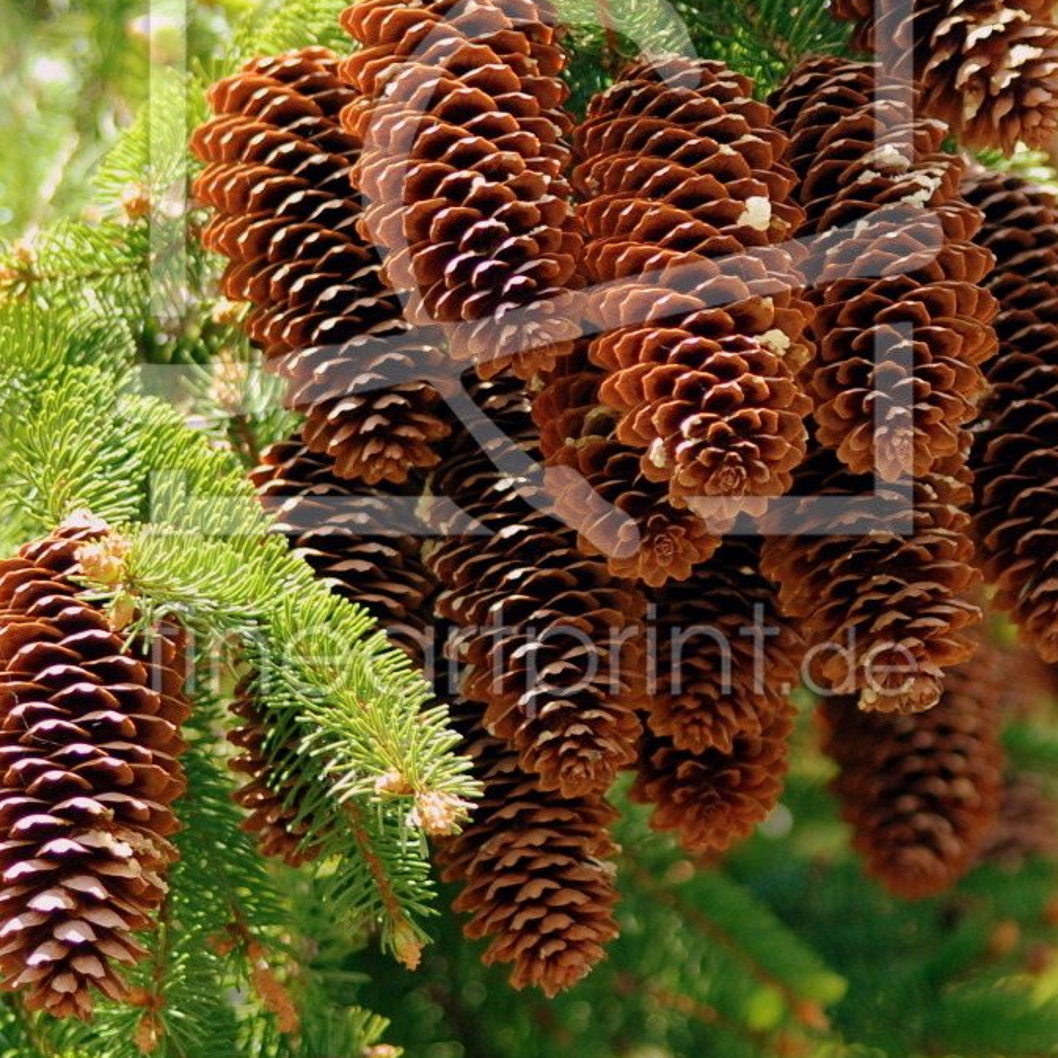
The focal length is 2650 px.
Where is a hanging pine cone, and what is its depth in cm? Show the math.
Location: (68, 776)
Opposite edges: (65, 523), (72, 1017)
Size in the image = √((72 − 65)² + (1017 − 523)²) = 494 px
Real size ≈ 11.1 cm
Distance = focal length × real size / size in the image = 2650 × 11.1 / 494 = 59.5 cm
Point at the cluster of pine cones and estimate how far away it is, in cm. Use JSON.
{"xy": [688, 402], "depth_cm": 57.8}
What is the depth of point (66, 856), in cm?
58.4
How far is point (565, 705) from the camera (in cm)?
60.2
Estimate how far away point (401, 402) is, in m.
0.616
